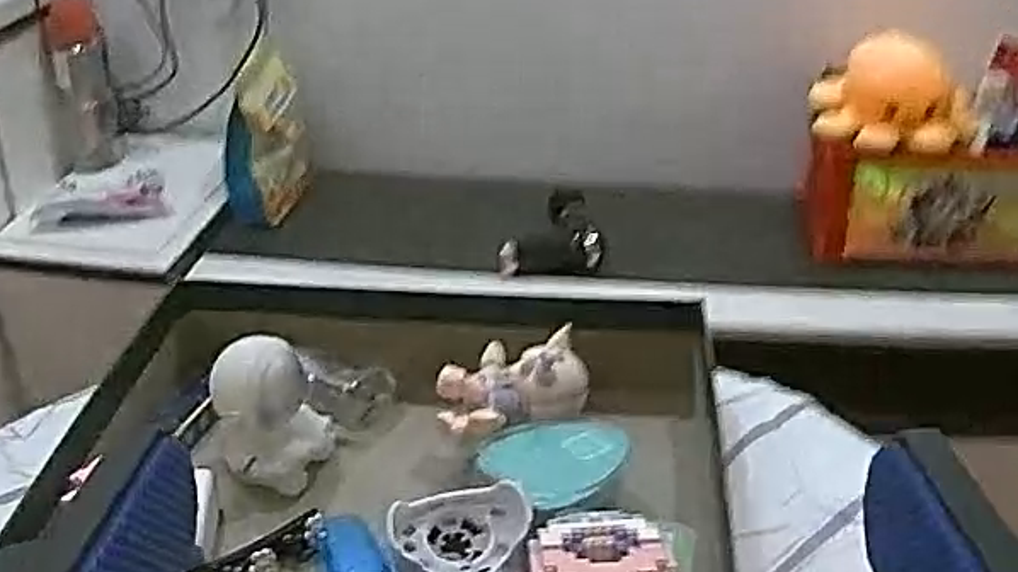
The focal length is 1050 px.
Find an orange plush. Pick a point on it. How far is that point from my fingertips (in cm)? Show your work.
Where the fingertips would meet: at (532, 460), depth ~ 12.9 cm
Orange plush: at (889, 99), depth ~ 122.2 cm
Forward = object depth - fingertip depth = 122.2 - 12.9 = 109.3 cm
Right of the fingertips ~ 44.4 cm
Down from the fingertips ~ -12.4 cm
Distance = sqrt(forward**2 + right**2 + down**2) = sqrt(109.3**2 + 44.4**2 + (-12.4)**2) = 118.6 cm
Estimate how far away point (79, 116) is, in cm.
144.9
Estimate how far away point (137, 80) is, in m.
1.55
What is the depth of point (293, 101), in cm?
145.2
